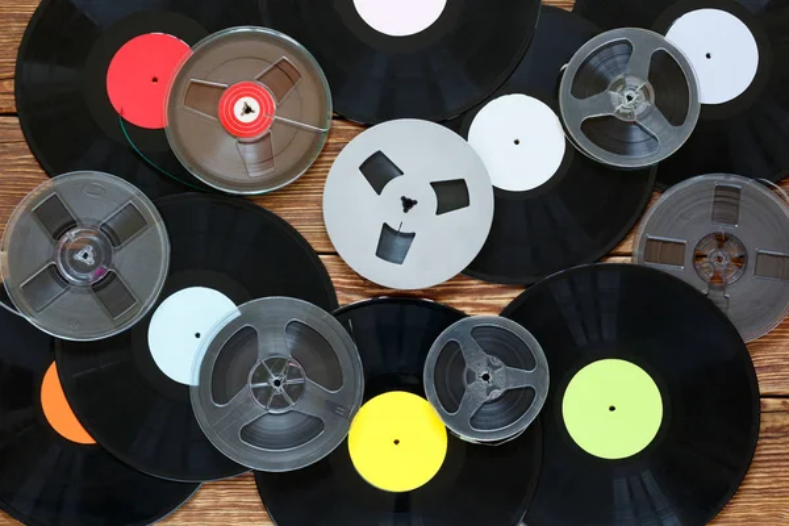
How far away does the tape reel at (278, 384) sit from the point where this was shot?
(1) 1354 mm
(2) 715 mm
1

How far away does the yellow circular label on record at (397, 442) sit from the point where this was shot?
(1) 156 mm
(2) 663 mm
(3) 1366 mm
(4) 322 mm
3

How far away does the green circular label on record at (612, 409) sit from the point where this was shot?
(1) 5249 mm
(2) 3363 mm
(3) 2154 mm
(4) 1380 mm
4

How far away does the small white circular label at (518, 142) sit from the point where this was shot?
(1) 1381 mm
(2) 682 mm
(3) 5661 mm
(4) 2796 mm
1

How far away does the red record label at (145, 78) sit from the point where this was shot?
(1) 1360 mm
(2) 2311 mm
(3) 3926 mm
1

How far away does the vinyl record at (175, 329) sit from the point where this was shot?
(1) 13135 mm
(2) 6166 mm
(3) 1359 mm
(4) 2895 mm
3

